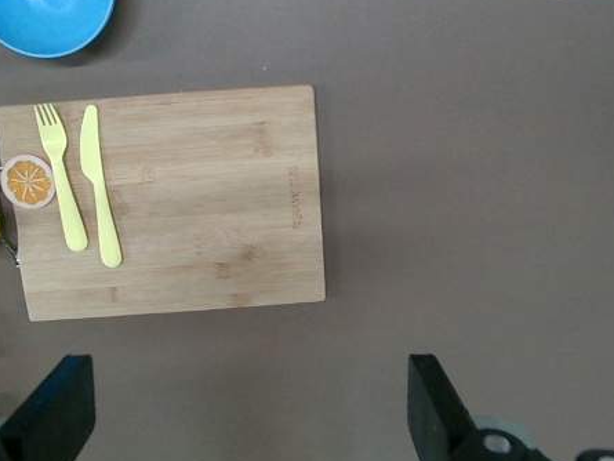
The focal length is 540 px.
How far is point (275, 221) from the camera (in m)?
0.573
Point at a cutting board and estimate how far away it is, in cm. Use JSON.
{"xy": [213, 171], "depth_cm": 56.0}
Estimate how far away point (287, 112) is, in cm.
55.1
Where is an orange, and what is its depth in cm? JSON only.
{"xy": [25, 175], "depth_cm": 55.3}
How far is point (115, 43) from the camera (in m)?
0.547
